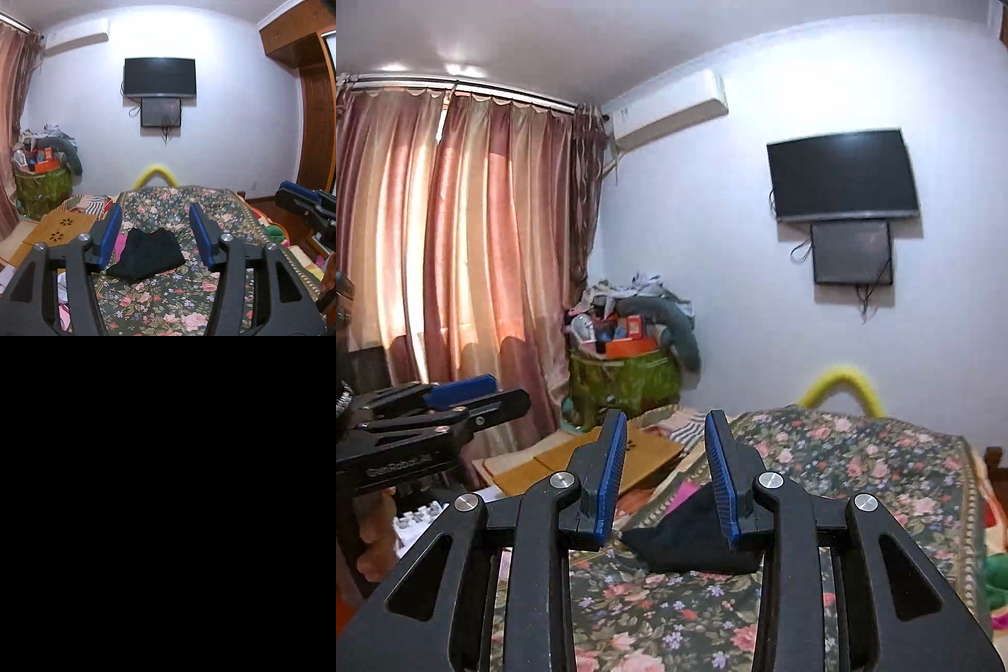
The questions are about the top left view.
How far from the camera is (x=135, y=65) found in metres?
1.33

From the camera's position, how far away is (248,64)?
1464 millimetres

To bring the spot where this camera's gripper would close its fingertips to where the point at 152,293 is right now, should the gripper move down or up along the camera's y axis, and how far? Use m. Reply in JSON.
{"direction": "down", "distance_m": 0.311}

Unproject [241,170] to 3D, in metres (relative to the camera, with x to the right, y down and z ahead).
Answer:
(0.906, 0.025, 1.806)

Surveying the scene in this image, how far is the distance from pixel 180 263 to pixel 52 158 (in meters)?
1.47

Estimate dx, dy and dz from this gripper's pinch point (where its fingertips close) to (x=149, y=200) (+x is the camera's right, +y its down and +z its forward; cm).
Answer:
(-9.5, 15.1, 76.6)

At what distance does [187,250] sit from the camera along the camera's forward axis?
512mm

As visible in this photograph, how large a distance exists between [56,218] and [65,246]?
0.91m

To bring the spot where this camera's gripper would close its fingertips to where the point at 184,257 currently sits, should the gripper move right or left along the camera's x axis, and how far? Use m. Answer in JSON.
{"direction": "right", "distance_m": 0.070}

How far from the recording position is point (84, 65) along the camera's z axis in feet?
4.33

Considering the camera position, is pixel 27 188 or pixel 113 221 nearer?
pixel 113 221

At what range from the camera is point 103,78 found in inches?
54.82

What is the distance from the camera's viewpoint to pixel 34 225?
0.79 metres

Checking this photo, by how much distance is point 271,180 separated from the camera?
1.91 m

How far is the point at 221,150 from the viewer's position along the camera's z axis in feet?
5.63

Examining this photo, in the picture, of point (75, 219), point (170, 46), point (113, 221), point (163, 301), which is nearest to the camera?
point (113, 221)

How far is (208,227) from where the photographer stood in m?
0.09

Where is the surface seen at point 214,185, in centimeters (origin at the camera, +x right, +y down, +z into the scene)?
(55.4, 20.2, 182.0)

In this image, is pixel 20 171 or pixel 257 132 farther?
pixel 257 132

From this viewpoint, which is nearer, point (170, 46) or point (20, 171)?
point (20, 171)

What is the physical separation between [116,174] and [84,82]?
110.5cm

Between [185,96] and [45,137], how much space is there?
4.979 ft

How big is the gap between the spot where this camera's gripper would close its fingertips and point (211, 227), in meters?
0.05

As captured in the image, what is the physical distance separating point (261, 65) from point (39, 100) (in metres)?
2.85

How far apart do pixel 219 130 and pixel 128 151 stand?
1.01 m

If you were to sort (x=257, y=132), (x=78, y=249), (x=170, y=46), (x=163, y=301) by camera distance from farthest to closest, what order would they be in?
(x=257, y=132)
(x=170, y=46)
(x=163, y=301)
(x=78, y=249)

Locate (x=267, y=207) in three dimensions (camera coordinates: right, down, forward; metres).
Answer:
(1.358, 0.537, 1.802)
